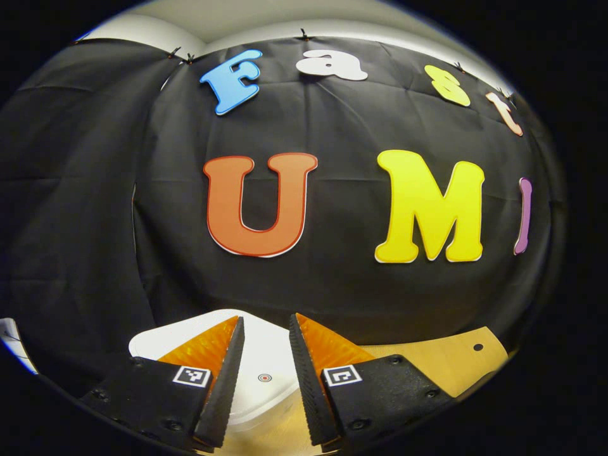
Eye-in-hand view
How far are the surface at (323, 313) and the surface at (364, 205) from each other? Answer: approx. 321 mm
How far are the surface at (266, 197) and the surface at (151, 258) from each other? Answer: approx. 444 mm
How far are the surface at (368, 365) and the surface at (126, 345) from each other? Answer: approx. 845 mm
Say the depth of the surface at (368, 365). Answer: approx. 65 mm
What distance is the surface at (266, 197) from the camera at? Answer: approx. 497 mm
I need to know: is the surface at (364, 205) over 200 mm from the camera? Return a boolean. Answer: true
